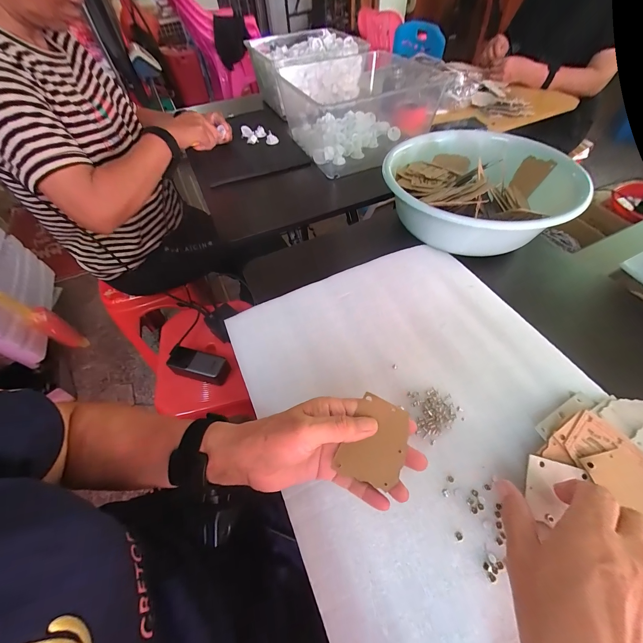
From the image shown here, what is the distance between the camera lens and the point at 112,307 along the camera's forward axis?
0.93 meters

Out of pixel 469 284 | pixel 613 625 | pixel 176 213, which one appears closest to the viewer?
pixel 613 625

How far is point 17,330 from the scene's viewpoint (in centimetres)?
118.2

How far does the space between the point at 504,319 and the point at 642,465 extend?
191 mm

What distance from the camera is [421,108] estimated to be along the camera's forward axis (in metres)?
0.88

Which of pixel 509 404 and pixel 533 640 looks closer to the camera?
pixel 533 640

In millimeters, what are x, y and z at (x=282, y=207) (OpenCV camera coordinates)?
(-106, -308, 765)

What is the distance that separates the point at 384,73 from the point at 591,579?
3.899 feet

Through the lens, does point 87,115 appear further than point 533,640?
Yes

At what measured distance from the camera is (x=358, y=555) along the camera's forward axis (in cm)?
25.3

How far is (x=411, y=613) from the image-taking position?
229mm

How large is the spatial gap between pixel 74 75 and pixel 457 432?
1017 millimetres

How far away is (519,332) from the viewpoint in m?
0.38

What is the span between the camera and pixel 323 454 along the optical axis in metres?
0.26

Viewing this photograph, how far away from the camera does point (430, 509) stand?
10.55 inches

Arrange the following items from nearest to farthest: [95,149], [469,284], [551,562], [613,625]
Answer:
[613,625], [551,562], [469,284], [95,149]

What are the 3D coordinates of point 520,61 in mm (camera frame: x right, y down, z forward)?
(659, -860, 937)

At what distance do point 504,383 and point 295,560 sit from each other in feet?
1.09

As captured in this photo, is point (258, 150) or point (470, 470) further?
point (258, 150)

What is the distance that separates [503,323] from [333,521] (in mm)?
323

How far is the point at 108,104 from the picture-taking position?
0.70 metres

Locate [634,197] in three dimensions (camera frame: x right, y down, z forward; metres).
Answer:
(1.082, -0.429, 0.981)

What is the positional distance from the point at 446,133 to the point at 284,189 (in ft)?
1.24
